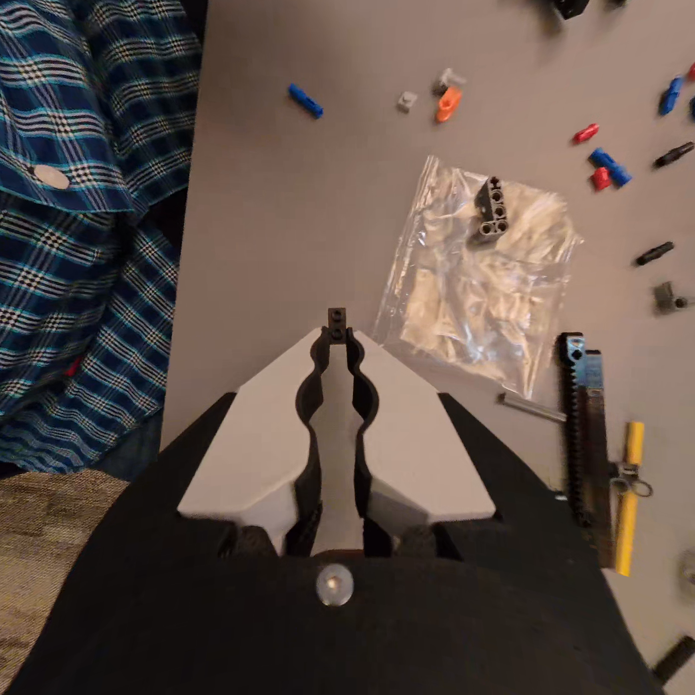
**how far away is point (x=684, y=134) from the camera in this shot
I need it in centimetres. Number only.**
18.0

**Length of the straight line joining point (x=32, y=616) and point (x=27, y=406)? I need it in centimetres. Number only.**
116.7

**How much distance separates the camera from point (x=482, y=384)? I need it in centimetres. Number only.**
17.0

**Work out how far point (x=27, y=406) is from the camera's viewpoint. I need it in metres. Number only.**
0.208

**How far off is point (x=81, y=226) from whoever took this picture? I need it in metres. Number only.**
0.156

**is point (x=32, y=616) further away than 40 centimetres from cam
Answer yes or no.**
Yes

